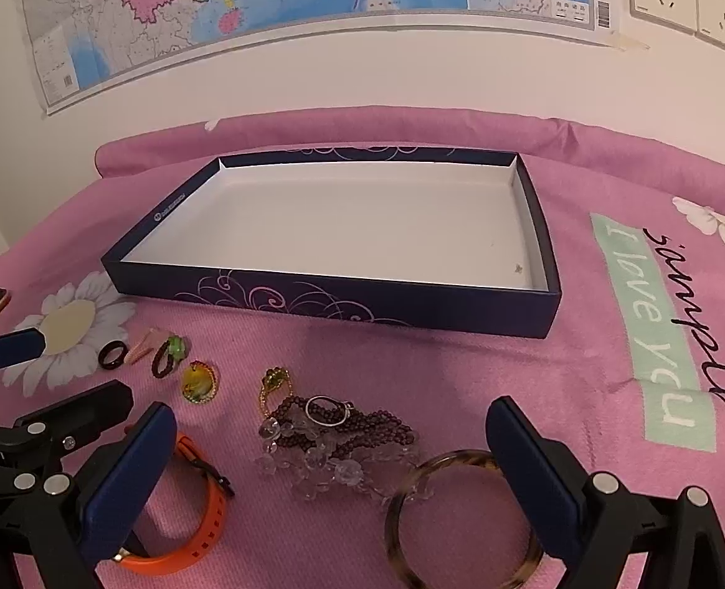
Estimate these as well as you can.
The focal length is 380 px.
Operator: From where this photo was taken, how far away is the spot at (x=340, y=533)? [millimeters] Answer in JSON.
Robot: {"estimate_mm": 124}
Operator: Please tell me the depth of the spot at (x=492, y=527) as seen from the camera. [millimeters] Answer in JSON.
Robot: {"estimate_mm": 119}
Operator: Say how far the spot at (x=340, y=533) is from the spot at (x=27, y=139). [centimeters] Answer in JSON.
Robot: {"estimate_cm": 99.7}
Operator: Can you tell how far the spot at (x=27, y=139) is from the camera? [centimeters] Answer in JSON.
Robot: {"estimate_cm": 57.3}
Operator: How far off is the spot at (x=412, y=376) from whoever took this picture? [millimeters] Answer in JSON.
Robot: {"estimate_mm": 178}
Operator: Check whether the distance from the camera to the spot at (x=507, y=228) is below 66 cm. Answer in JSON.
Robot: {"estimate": true}
